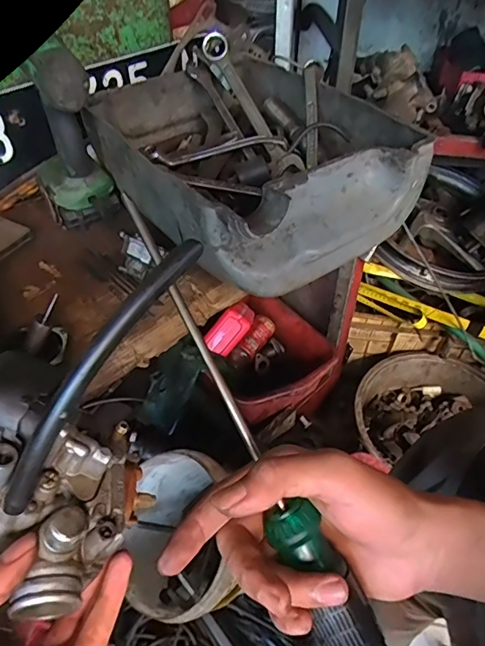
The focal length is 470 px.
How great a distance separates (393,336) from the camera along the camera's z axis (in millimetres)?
1012

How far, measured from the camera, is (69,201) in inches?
22.85

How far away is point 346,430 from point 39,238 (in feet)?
2.628

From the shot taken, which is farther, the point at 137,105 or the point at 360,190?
the point at 137,105

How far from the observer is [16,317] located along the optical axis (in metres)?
0.506

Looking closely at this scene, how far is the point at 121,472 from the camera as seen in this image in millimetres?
238

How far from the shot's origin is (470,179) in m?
1.124

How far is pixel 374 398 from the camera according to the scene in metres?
1.071

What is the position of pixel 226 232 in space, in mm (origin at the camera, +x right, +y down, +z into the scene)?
(-16, -86, 444)

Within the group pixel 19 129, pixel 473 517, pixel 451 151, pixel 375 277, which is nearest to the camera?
pixel 473 517

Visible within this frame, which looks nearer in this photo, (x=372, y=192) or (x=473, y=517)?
(x=473, y=517)

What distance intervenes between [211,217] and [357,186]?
0.179 meters

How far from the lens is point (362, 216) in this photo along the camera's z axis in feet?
1.654

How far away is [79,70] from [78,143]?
10.3cm

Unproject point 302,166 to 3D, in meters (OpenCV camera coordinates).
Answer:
(0.077, -0.199, 0.591)

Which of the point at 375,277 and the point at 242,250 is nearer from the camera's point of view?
the point at 242,250

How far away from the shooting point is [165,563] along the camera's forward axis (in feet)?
0.719

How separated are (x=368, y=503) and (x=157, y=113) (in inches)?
24.98

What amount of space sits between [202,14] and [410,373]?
0.813 meters

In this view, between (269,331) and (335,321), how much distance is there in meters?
0.162

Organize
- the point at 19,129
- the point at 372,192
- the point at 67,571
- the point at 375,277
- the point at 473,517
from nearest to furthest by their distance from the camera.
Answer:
the point at 67,571
the point at 473,517
the point at 372,192
the point at 19,129
the point at 375,277

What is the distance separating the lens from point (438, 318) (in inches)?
35.76

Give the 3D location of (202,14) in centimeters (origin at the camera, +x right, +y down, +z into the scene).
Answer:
(-5.3, -40.6, 61.2)
